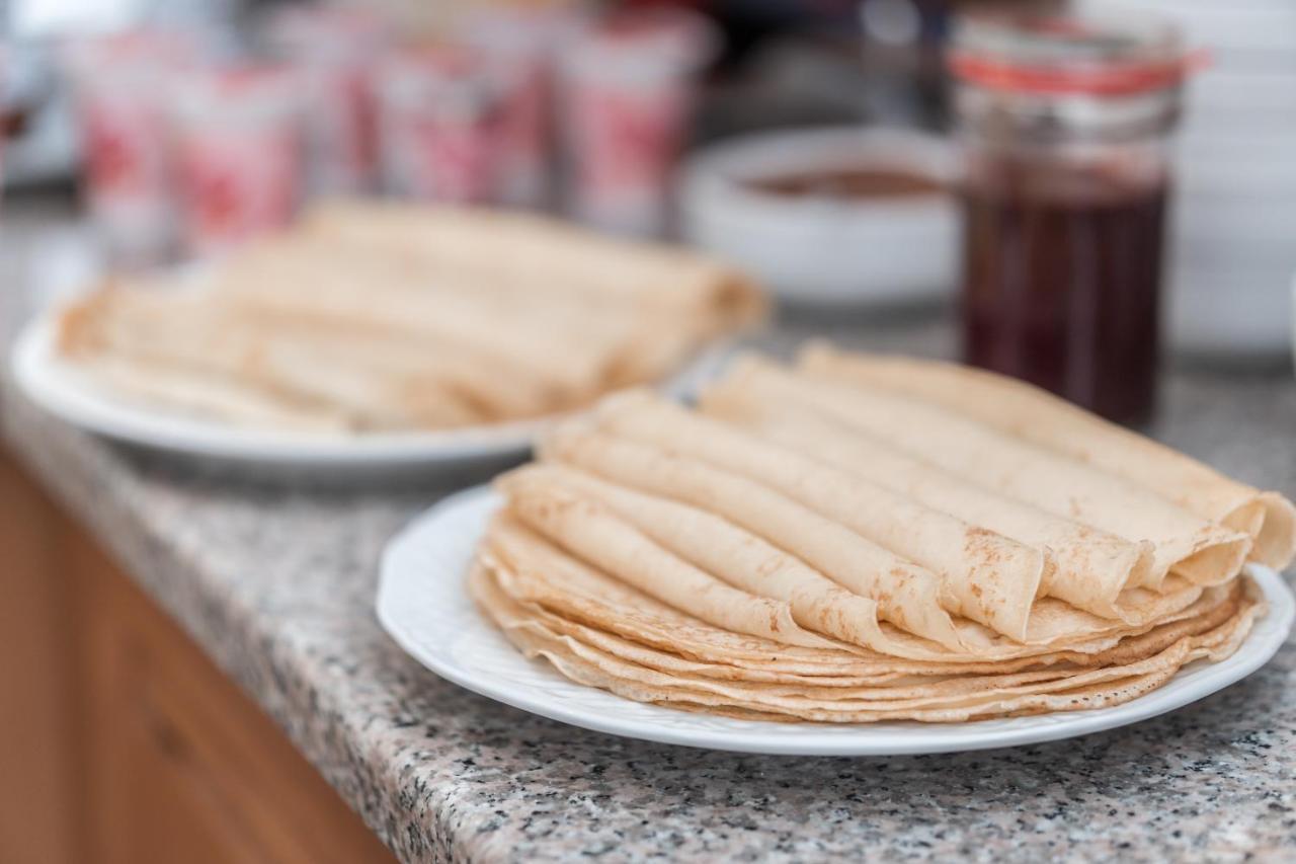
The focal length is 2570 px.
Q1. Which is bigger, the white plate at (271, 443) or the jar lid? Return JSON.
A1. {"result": "white plate"}

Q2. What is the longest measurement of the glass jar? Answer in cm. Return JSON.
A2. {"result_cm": 14.3}

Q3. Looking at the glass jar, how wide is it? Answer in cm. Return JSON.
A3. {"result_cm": 7.6}

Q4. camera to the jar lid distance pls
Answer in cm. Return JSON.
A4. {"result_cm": 93.5}

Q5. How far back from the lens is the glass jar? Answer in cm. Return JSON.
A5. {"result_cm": 96.0}

